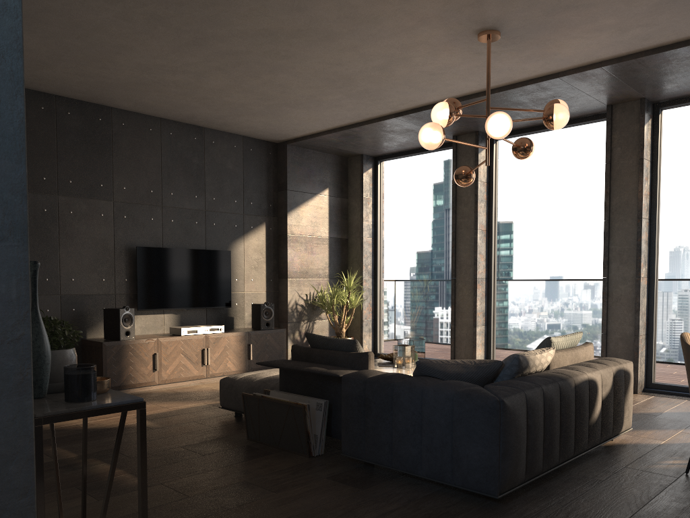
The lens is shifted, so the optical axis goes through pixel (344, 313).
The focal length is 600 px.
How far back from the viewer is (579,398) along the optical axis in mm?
3632

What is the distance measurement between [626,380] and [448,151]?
463 cm

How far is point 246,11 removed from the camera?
4.20m

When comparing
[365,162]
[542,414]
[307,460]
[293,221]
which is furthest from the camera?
[365,162]

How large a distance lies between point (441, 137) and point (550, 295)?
11.6 feet

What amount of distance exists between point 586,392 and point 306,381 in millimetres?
1859

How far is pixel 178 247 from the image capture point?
712 centimetres

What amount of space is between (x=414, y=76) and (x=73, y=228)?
379 cm

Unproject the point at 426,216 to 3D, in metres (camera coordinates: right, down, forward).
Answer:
(1.14, -1.34, 8.26)

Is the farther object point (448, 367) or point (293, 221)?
point (293, 221)

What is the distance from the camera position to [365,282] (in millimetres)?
8764

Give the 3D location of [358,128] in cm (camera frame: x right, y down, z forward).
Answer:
(16, -224, 719)

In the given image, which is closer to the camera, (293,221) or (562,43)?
(562,43)

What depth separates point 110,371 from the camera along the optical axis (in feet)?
19.8

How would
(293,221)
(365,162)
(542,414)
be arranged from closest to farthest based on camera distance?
1. (542,414)
2. (293,221)
3. (365,162)

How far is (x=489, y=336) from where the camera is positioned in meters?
7.60

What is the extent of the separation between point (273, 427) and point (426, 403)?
131cm

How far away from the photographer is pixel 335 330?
327 inches

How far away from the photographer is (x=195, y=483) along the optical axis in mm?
3404

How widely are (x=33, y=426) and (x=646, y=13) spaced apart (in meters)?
4.69

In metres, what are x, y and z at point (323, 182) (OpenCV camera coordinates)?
(-0.31, -1.88, 8.53)

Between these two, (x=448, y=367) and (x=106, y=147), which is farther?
(x=106, y=147)

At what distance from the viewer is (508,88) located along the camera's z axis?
5.76 metres
